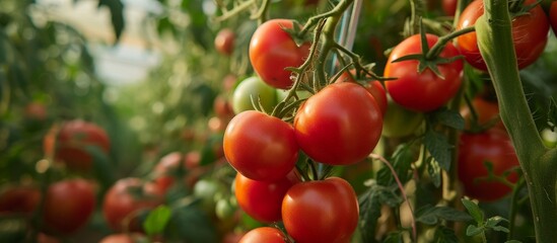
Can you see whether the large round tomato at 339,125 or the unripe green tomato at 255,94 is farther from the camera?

The unripe green tomato

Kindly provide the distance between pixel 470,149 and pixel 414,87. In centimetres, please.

13.6 cm

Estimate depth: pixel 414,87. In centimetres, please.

73.7 cm

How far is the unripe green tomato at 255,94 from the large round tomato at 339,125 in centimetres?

17.2 cm

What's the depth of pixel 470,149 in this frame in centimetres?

83.7 cm

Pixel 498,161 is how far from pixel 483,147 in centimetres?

2.1 cm

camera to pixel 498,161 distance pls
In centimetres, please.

83.3 cm

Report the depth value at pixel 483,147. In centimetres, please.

83.1 cm

